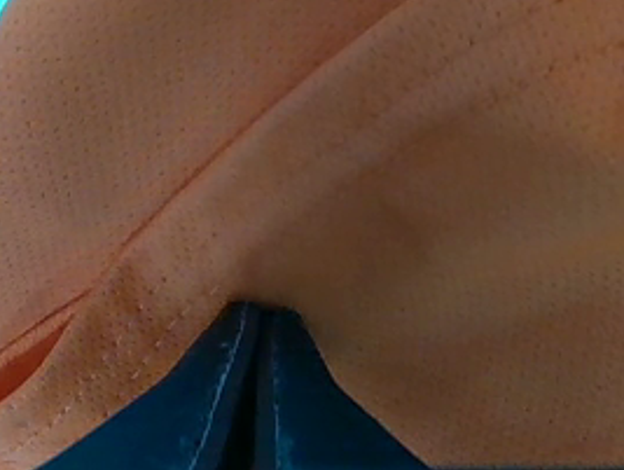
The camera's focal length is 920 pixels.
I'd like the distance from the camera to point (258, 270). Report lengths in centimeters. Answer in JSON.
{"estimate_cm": 13.1}

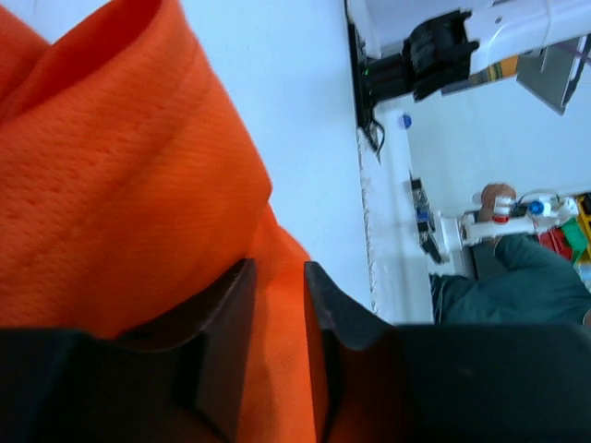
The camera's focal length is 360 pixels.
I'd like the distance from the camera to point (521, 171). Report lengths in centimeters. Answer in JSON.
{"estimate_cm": 273.3}

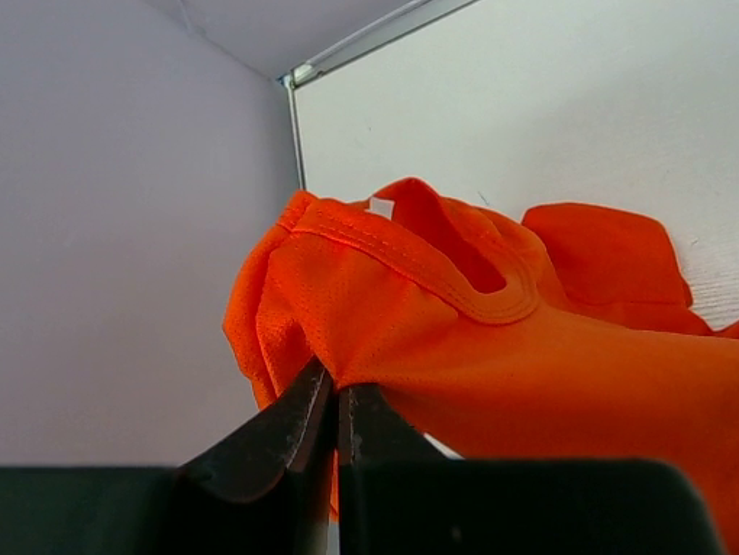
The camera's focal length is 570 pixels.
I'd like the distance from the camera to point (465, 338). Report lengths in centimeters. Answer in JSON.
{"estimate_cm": 15.7}

